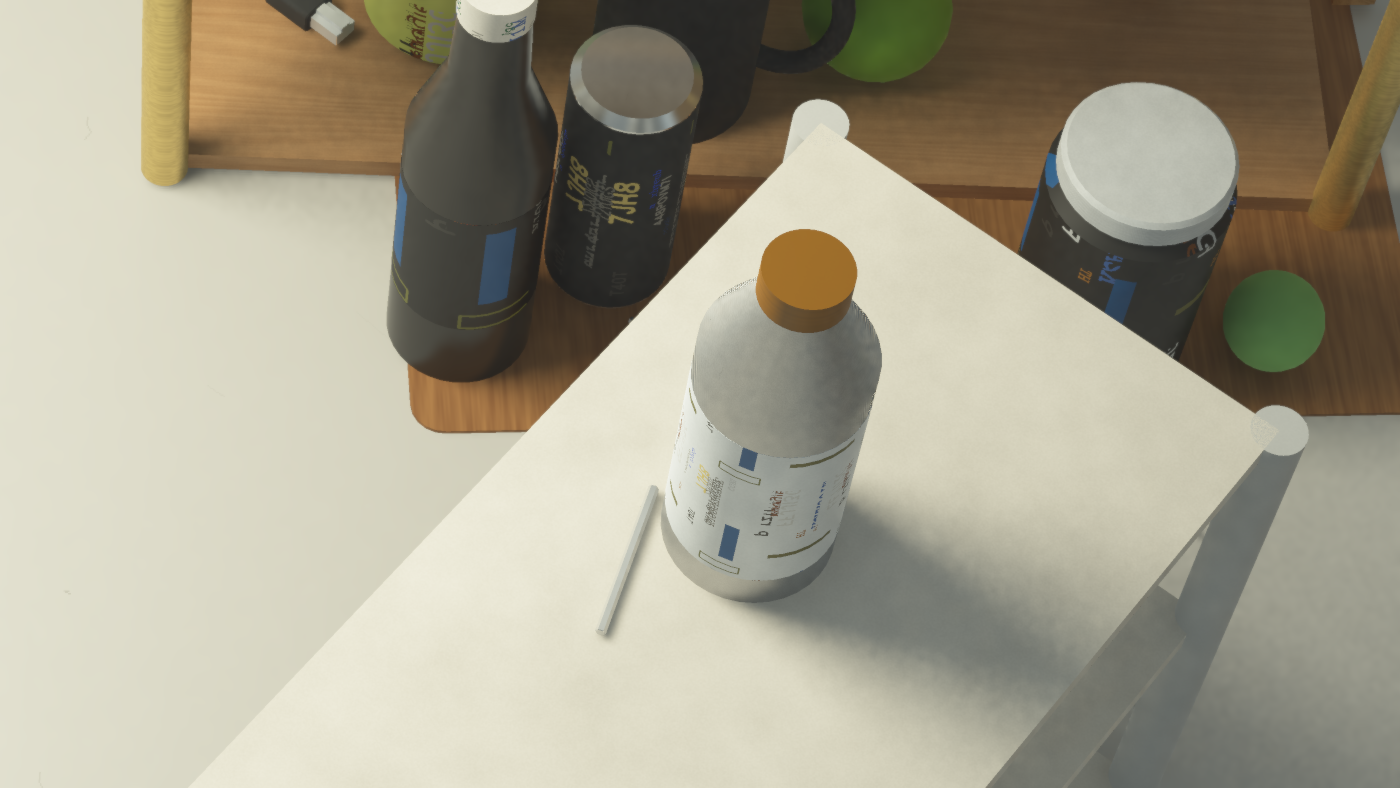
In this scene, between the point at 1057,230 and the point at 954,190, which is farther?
the point at 954,190

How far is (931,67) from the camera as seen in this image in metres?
1.93

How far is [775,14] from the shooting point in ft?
6.36

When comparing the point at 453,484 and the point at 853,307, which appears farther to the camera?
the point at 453,484

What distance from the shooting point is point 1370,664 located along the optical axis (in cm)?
181.1

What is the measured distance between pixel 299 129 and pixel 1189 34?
0.40 meters

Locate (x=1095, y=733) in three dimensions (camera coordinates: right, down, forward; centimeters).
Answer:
(14.4, 12.4, 161.8)

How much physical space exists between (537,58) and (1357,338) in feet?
1.22

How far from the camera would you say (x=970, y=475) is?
4.974ft

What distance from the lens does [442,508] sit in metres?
1.80

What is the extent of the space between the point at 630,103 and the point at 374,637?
362mm

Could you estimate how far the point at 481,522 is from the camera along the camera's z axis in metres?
1.49

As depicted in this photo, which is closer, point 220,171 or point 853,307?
point 853,307

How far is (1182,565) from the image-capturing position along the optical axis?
5.990ft

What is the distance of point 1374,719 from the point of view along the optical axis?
179.7cm

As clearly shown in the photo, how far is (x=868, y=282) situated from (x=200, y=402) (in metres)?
0.37

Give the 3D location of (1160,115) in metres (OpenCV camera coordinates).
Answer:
(0.184, -0.111, 1.778)
